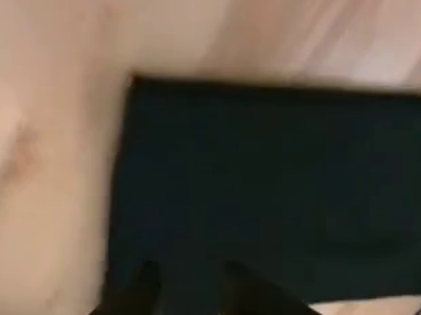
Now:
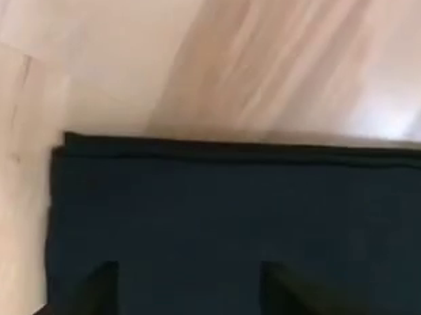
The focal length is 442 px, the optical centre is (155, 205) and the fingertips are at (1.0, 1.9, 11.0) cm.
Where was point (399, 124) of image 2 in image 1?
[400, 70]
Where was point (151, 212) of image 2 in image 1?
[198, 146]
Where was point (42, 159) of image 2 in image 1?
[113, 98]
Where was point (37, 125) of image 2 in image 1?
[109, 67]
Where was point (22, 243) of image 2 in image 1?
[91, 172]
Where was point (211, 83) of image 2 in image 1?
[253, 33]
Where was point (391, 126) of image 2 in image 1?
[394, 72]
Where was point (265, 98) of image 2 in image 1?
[296, 46]
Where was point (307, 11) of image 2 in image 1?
out of view
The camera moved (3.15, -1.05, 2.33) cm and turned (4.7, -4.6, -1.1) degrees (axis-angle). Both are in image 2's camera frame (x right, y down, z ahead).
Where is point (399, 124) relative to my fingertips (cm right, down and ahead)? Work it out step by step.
Match in image 1: (400, 70)
Lens distortion: small
Corrected for the turn = (400, 70) rotated by (-4.7, 4.6, 1.1) degrees = (445, 108)
Shift in x = 445 - 399 = 46 px
Pixels from centre = 445 - 155 = 290 px
Depth = (focal length * move right - pixels from centre * move ahead) / shift = (442 * 3.15 - 290 * 2.33) / 46 = (1392.3 - 675.7) / 46 = 716.6 / 46 = 15.6 cm
Right of the camera ~ 8.8 cm
Down from the camera ~ -2.9 cm
From the fingertips = (right, down, depth) - fingertips = (8.8, -2.9, 15.6) - (1.0, 1.9, 11.0) = (7.8, -4.8, 4.6) cm
Would the fingertips close on that exact spot? no
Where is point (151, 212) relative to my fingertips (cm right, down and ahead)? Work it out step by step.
Match in image 1: (198, 146)
Lens distortion: small
Corrected for the turn = (198, 146) rotated by (-4.7, 4.6, 1.1) degrees = (235, 183)
Shift in x = 235 - 151 = 84 px
Pixels from centre = 235 - 155 = 80 px
Depth = (focal length * move right - pixels from centre * move ahead) / shift = (442 * 3.15 - 80 * 2.33) / 84 = (1392.3 - 186.4) / 84 = 1205.9 / 84 = 14.4 cm
Right of the camera = (x - centre x) * depth / focal length = (151 - 155) * 14.4 / 442 = -0.1 cm
Down from the camera = (y - centre y) * depth / focal length = (212 - 205) * 14.4 / 442 = 0.2 cm
From the fingertips = (right, down, depth) - fingertips = (-0.1, 0.2, 14.4) - (1.0, 1.9, 11.0) = (-1.1, -1.7, 3.4) cm
Would the fingertips close on that exact spot? no
